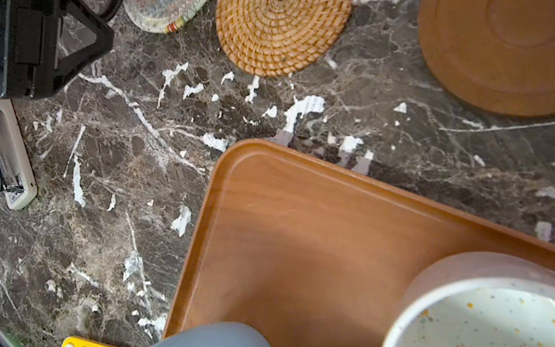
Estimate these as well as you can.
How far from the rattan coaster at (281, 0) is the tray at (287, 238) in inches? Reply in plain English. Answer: 6 inches or so.
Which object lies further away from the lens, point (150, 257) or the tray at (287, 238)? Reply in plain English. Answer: point (150, 257)
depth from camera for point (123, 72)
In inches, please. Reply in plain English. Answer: I'd estimate 14 inches.
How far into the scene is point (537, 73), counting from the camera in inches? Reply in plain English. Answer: That's 9 inches.
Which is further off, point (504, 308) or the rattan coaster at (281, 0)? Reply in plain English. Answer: The rattan coaster at (281, 0) is deeper.
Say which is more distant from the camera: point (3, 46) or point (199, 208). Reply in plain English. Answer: Point (199, 208) is deeper.
